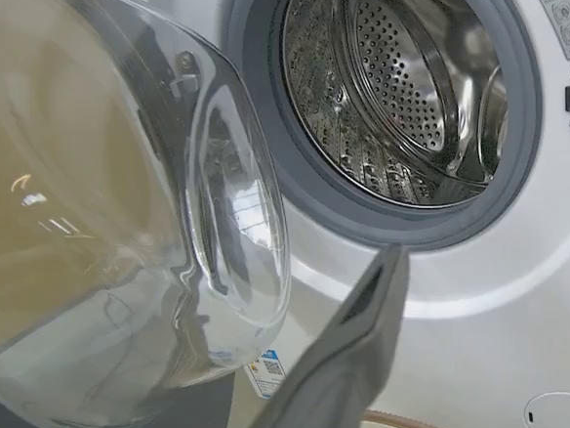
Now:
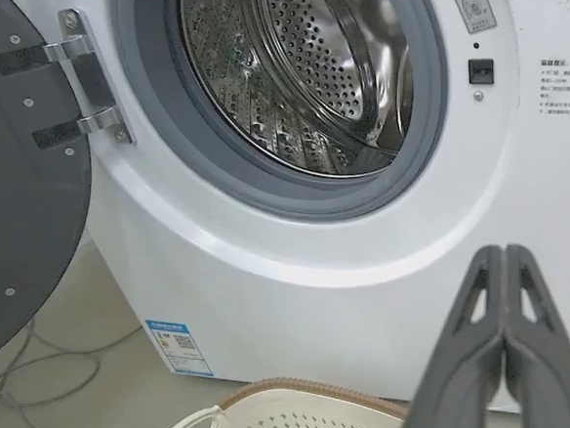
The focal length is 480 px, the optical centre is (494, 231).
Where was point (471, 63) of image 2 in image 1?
[568, 89]
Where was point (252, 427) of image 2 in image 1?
out of view
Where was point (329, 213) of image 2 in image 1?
[418, 243]
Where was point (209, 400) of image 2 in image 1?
hidden
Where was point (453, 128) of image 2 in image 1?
[546, 157]
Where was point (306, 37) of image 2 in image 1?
[392, 73]
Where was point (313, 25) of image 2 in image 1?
[399, 61]
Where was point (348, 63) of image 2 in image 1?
[432, 96]
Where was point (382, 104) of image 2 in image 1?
[463, 135]
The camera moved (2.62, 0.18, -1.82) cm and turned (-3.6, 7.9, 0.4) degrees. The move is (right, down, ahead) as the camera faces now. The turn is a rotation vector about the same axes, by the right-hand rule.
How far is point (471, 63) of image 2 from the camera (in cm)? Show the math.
In image 1: (568, 89)
Lens distortion: small
Corrected for the turn = (568, 89) rotated by (3.6, -7.9, -0.4) degrees = (501, 57)
Disparity in x = 501 - 471 = 30 px
Pixels from centre = 501 - 494 = 7 px
Depth = (focal length * move right - pixels from centre * move ahead) / disparity = (480 * 2.62 - 7 * (-1.82)) / 30 = (1257.6 - (-12.74)) / 30 = 1270.34 / 30 = 42.3 cm
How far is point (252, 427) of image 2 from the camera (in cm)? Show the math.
In image 1: out of view, so can't triangulate
Depth: about 55.5 cm
